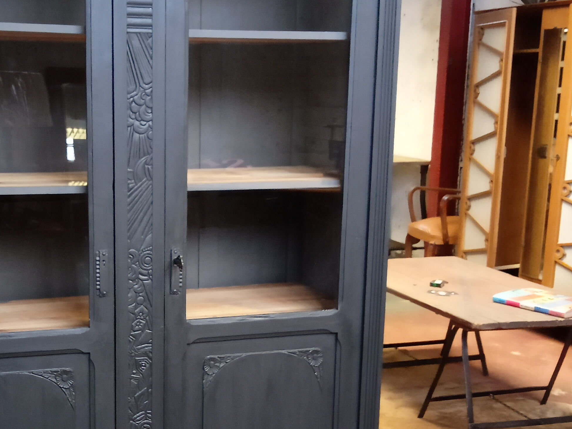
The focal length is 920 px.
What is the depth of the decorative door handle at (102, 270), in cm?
178.3
